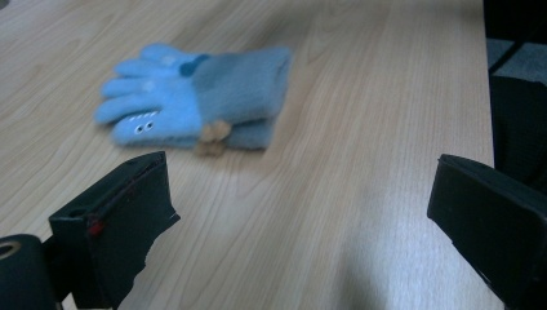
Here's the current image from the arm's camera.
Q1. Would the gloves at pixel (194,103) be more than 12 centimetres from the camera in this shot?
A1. yes

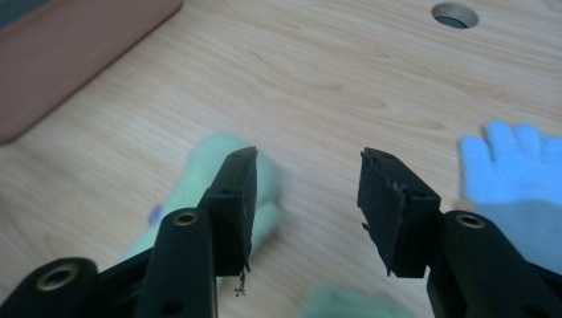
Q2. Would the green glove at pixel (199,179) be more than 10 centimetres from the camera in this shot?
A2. yes

